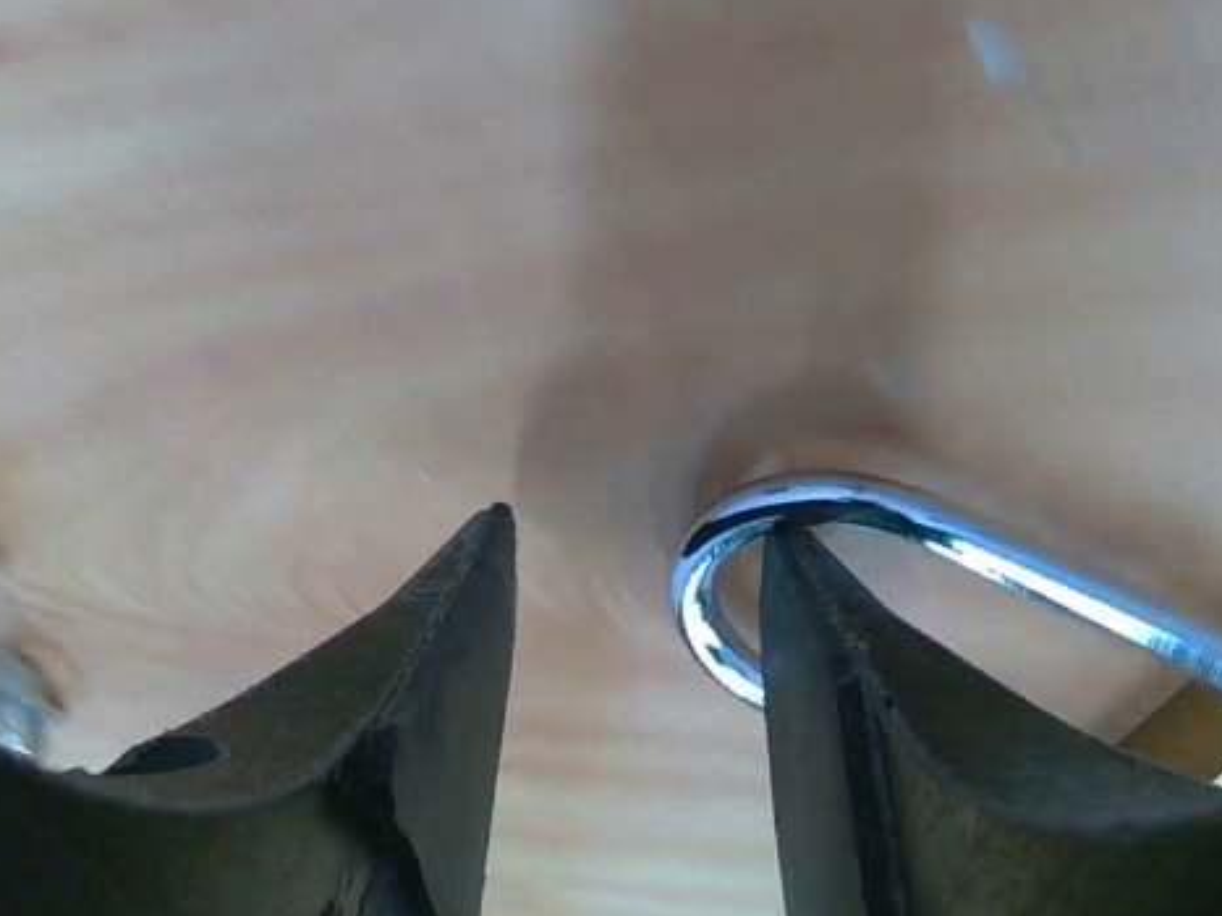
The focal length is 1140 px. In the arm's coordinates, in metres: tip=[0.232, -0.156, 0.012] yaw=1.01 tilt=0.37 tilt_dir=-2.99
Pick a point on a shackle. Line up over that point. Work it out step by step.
Shackle: at (943, 524)
Going straight down, the gripper lands at: (647, 516)
Error right in the picture: about 0.038 m
Error up in the picture: about 0.009 m
Picture right, in the arm's axes = (cos(yaw), sin(yaw)) = (cos(1.01), sin(1.01)) = (0.532, 0.847)
Picture up, in the arm's axes = (-sin(yaw), cos(yaw)) = (-0.847, 0.532)
Move = error right * picture right + error up * picture up = 0.038 * (0.532, 0.847) + 0.009 * (-0.847, 0.532) = (0.013, 0.037) m
Goal = tip + move = (0.232, -0.156) + (0.013, 0.037) = (0.245, -0.119) m
Distance to move = sqrt(0.013^2 + 0.037^2) = 0.039 m
Lined up before moving (within 0.02 m)? 0.039 >= 0.02, so no
